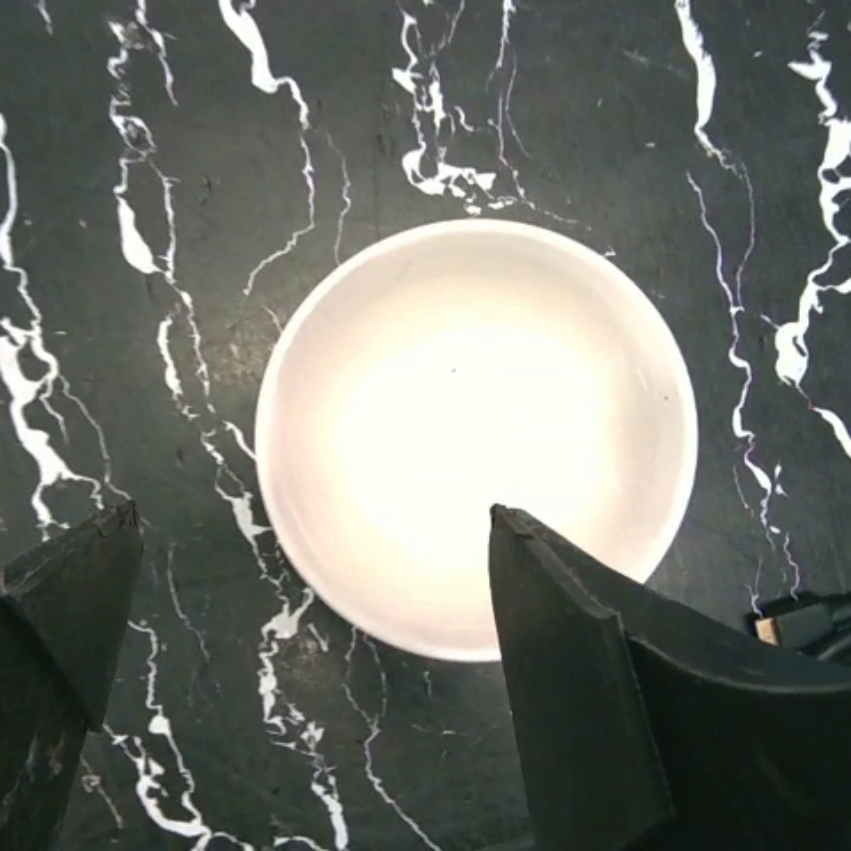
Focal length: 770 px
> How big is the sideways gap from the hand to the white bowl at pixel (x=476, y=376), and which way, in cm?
right by 5.1
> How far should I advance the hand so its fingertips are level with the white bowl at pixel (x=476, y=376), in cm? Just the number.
9.6
